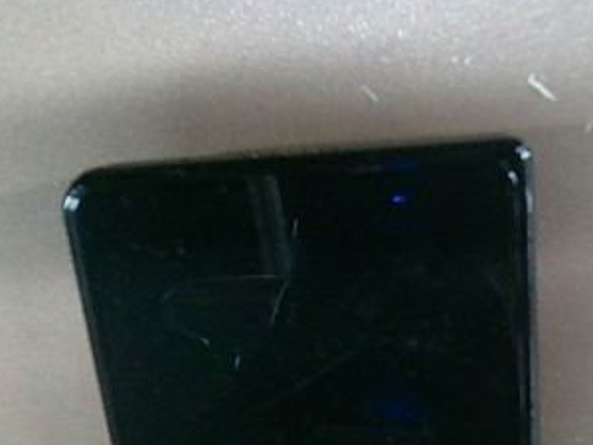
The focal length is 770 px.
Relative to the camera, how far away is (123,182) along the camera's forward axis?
11.6cm

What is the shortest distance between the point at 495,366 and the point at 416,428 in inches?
0.62

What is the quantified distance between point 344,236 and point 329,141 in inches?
1.12

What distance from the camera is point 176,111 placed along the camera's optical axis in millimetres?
138

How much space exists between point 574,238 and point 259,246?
57 mm

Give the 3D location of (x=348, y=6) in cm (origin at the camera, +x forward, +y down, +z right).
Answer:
(13.0, -3.5, 0.9)

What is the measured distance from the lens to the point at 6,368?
15.2 centimetres

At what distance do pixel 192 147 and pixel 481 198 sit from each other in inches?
2.16

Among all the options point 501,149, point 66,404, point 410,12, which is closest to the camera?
point 501,149

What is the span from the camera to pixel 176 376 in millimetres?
120

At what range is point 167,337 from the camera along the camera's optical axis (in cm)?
11.9

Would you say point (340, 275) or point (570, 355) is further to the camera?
point (570, 355)

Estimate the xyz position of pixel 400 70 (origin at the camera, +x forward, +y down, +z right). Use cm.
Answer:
(13.1, -2.5, 1.8)

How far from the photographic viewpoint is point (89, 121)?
0.461ft

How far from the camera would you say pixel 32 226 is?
0.479 ft

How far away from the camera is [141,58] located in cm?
13.7

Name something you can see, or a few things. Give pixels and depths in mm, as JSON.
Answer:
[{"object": "black phone", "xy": [301, 349], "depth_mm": 116}]

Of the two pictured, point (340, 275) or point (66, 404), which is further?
point (66, 404)
